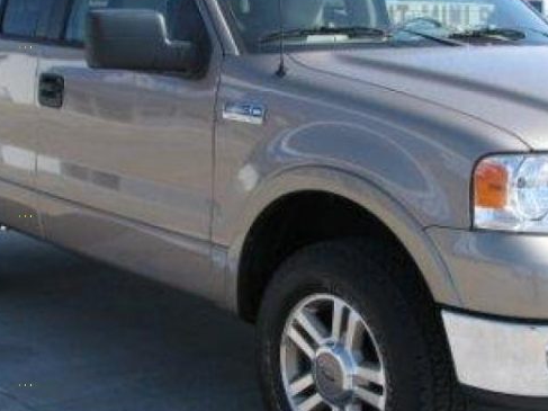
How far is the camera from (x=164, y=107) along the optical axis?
4.60 m

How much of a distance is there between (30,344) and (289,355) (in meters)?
2.08

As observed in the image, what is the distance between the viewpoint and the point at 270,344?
4166 millimetres

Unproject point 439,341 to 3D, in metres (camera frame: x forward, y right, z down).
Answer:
(3.64, 0.51, 0.42)

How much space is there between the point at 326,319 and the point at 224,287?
19.2 inches

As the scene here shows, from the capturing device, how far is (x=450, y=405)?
3.68 m

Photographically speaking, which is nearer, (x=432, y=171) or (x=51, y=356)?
(x=432, y=171)

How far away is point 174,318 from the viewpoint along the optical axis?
6267mm

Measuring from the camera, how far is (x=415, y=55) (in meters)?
4.35

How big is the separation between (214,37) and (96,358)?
6.11 ft

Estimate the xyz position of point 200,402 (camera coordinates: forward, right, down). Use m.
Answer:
(4.97, -0.31, 0.83)

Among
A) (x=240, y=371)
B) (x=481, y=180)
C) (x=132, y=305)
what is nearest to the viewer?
(x=481, y=180)

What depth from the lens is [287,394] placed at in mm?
4140

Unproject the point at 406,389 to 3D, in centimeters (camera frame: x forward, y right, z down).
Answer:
(364, 41, 57)

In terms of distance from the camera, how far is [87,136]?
505 cm

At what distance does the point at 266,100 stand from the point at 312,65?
0.22 metres

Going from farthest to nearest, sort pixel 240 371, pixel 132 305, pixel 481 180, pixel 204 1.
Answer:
pixel 132 305 → pixel 240 371 → pixel 204 1 → pixel 481 180

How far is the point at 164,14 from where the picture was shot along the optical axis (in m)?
4.86

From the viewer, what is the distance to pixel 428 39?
185 inches

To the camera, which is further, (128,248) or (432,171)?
(128,248)

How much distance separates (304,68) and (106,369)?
194 cm

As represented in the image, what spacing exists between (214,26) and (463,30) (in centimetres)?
108
